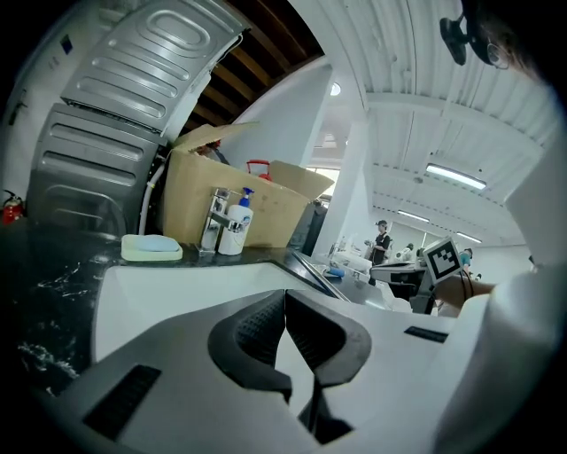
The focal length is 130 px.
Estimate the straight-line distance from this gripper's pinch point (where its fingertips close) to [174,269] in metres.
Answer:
0.26

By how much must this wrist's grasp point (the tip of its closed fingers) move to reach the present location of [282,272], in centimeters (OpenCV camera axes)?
(-1.4, 9.9, 30.9)

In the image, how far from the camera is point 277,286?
0.33 meters

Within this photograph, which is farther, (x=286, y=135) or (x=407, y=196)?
(x=407, y=196)

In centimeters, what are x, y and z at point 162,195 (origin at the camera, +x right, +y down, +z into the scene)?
(-50.7, -12.6, 44.0)

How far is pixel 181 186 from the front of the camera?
31.5cm

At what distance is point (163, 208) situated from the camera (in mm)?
399

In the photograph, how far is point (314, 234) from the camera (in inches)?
71.99

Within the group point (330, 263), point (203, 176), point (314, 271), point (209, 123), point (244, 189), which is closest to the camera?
point (203, 176)

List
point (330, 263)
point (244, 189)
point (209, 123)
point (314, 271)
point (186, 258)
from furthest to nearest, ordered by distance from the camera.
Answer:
point (209, 123), point (330, 263), point (314, 271), point (244, 189), point (186, 258)

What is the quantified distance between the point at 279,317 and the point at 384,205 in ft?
15.78

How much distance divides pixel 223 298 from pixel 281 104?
1799 millimetres

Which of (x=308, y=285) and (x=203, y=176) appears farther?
(x=308, y=285)

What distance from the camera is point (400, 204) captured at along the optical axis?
3.36 meters

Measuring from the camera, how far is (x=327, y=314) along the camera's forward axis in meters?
0.07

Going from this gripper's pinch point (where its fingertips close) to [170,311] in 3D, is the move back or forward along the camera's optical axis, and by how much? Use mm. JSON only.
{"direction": "forward", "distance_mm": 26}

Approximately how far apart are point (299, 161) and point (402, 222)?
4606 millimetres

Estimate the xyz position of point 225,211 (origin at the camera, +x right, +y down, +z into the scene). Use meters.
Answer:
(-0.167, -0.041, 0.363)

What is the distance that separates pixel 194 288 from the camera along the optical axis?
0.21m

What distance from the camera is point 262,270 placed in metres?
0.39

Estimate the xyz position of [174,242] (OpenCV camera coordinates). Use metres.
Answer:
(-0.253, 0.039, 0.259)

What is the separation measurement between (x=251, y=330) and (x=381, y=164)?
150.85 inches

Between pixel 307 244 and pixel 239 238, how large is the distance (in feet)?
4.82

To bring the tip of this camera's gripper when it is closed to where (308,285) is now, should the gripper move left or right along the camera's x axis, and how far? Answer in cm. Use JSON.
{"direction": "right", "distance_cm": 6.7}

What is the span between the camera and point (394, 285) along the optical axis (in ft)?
0.75

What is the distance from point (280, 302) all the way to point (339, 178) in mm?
1840
